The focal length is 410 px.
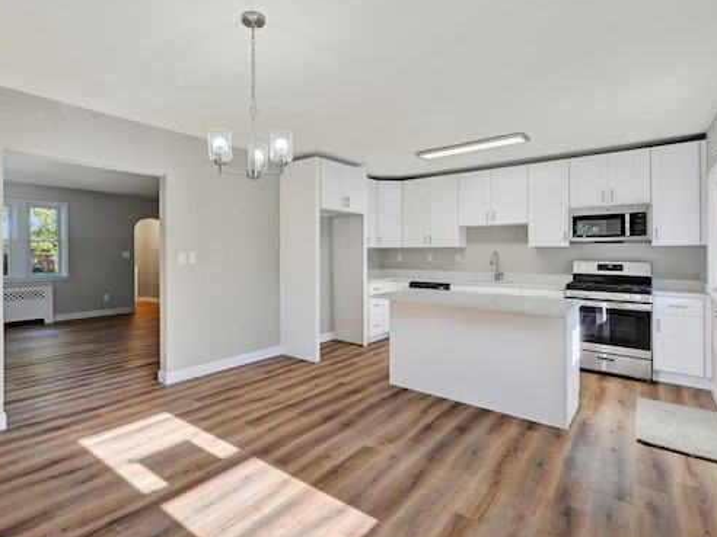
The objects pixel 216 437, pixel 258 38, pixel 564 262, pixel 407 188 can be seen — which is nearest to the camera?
pixel 258 38

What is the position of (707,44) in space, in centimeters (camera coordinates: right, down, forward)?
(203, -132, 246)

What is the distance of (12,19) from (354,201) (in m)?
3.77

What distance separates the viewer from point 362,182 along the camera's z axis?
5446 mm

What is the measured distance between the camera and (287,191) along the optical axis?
16.4 feet

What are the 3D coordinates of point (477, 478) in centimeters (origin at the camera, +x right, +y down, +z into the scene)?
(69, 122, 246)

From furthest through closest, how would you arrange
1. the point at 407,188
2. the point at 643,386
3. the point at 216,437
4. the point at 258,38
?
1. the point at 407,188
2. the point at 643,386
3. the point at 216,437
4. the point at 258,38

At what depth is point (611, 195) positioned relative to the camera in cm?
468

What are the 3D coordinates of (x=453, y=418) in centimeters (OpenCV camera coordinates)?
(74, 118, 329)

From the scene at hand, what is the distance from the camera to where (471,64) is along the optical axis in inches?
105

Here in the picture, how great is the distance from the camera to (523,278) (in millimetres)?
5654

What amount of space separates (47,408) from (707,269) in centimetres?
626

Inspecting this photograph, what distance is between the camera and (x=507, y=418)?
3307 mm

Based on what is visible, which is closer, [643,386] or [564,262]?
[643,386]

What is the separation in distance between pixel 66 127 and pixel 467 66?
3.16 metres

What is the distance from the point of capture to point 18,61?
96.7 inches

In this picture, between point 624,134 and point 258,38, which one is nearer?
point 258,38

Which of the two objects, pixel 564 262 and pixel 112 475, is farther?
pixel 564 262

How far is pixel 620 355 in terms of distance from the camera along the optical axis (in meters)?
4.43

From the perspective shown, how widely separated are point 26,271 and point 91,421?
581 centimetres

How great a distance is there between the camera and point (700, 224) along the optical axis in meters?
4.23

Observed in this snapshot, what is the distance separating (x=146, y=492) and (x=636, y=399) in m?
3.95

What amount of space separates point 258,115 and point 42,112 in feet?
5.50
